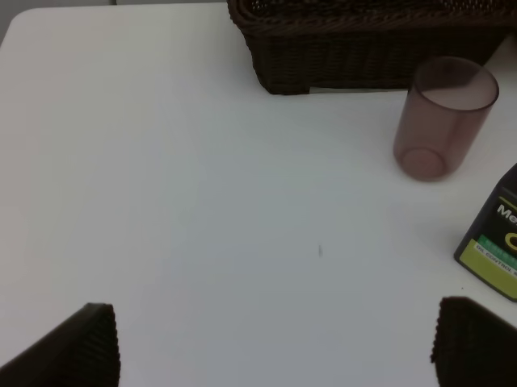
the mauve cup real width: 6.7 cm.
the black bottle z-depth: 37.6 cm.
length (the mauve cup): 11.5 cm.
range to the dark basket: 50.4 cm.
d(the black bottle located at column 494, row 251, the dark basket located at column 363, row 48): 24.0 cm.
